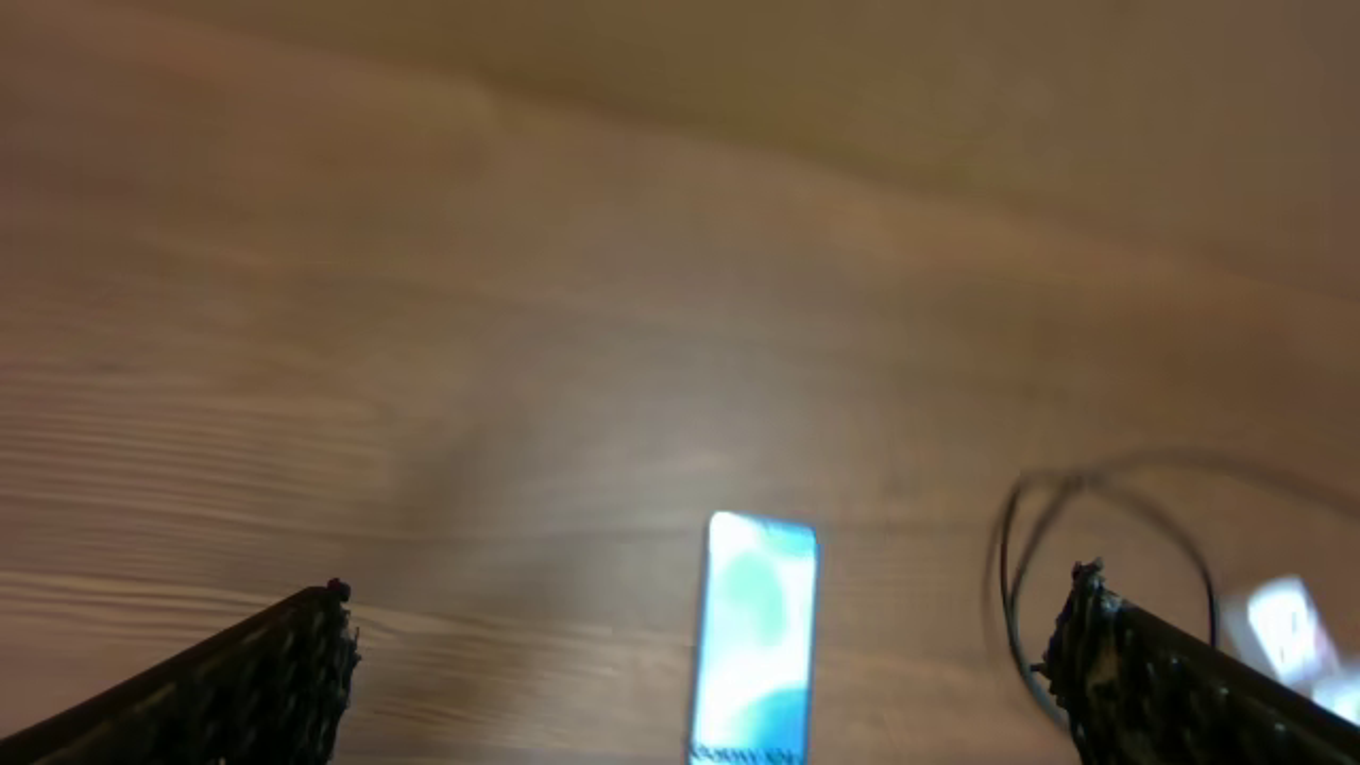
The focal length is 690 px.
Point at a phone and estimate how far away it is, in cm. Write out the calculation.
Pixel: (753, 672)
Opposite edges: (701, 637), (813, 645)
Size in the image = √((813 − 701)² + (645 − 637)²) = 112 px
Physical size ≈ 7.6 cm
Distance = focal length × physical size / size in the image = 690 × 7.6 / 112 = 46.8 cm
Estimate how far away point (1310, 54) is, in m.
0.418
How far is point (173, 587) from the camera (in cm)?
39.2
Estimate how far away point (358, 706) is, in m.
0.398
